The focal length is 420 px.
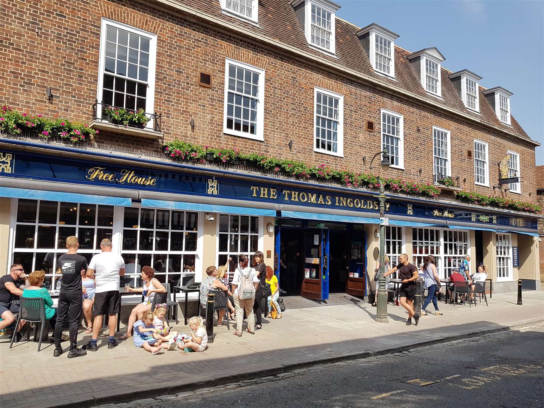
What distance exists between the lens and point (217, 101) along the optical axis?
38.8 ft

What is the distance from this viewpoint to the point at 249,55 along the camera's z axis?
41.5ft

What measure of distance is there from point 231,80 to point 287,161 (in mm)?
2890

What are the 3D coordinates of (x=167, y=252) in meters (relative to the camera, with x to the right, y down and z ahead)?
(-2.65, 1.24, 10.78)

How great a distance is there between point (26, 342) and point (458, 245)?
56.5 feet

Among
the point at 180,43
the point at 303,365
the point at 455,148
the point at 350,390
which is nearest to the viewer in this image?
the point at 350,390

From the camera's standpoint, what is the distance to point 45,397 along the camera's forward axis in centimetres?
517

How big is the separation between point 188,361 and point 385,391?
3.18 meters

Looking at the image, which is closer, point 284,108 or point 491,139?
point 284,108

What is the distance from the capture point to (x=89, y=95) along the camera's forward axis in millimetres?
9766

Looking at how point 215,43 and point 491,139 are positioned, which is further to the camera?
point 491,139

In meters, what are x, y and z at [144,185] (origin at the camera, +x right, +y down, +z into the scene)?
(-3.06, -0.44, 10.19)

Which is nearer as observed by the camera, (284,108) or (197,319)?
(197,319)

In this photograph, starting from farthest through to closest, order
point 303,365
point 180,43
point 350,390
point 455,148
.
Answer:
point 455,148
point 180,43
point 303,365
point 350,390

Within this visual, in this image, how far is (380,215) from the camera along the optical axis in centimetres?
1159

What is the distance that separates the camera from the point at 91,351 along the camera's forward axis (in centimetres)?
736

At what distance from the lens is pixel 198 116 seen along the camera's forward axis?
11.4 meters

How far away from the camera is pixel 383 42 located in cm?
1706

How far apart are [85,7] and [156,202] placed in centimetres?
482

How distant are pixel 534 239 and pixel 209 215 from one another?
19249 mm

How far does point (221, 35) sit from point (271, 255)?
256 inches

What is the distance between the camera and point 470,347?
904 cm

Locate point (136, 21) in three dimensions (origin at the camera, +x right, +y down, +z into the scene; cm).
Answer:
(-340, -456, 1059)
